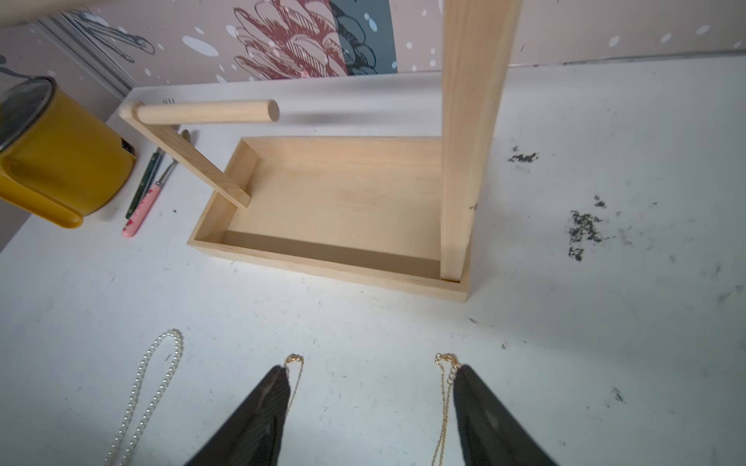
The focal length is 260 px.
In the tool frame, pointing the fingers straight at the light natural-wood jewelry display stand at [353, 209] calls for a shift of 0.022 meters left and 0.029 meters down.
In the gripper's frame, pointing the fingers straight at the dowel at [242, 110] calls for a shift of 0.095 meters left and 0.076 meters up.
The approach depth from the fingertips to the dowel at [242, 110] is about 0.142 meters.
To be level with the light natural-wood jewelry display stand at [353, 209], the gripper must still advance 0.222 meters.
